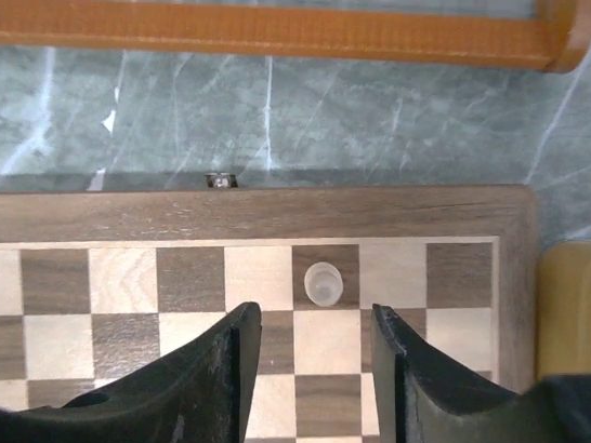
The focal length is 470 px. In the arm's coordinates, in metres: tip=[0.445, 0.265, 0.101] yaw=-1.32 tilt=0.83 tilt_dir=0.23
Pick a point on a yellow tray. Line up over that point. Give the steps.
Yellow tray: at (559, 312)
Going straight down, the gripper lands at: (317, 292)
Error right in the image: about 0.110 m
Error up in the image: about -0.009 m
Image right, in the arm's axes = (cos(yaw), sin(yaw)) = (cos(-1.32), sin(-1.32)) = (0.248, -0.969)
Image up, in the arm's axes = (-sin(yaw), cos(yaw)) = (0.969, 0.248)
Move = error right * image right + error up * image up = 0.110 * (0.248, -0.969) + (-0.009) * (0.969, 0.248) = (0.019, -0.109) m
Goal = tip + move = (0.445, 0.265) + (0.019, -0.109) = (0.464, 0.156) m
Length of the move = sqrt(0.019^2 + (-0.109)^2) = 0.111 m
Lined up before the move (within 0.02 m)? 0.111 >= 0.02, so no
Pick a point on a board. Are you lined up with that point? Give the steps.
Board: at (191, 214)
Going straight down, the gripper lands at: (317, 292)
Error right in the image: about -0.057 m
Error up in the image: about 0.035 m
Image right, in the arm's axes = (cos(yaw), sin(yaw)) = (cos(-1.32), sin(-1.32)) = (0.248, -0.969)
Image up, in the arm's axes = (-sin(yaw), cos(yaw)) = (0.969, 0.248)
Move = error right * image right + error up * image up = -0.057 * (0.248, -0.969) + 0.035 * (0.969, 0.248) = (0.020, 0.064) m
Goal = tip + move = (0.445, 0.265) + (0.020, 0.064) = (0.465, 0.329) m
Length of the move = sqrt(0.020^2 + 0.064^2) = 0.067 m
Lined up (within 0.02 m)? 0.067 >= 0.02, so no
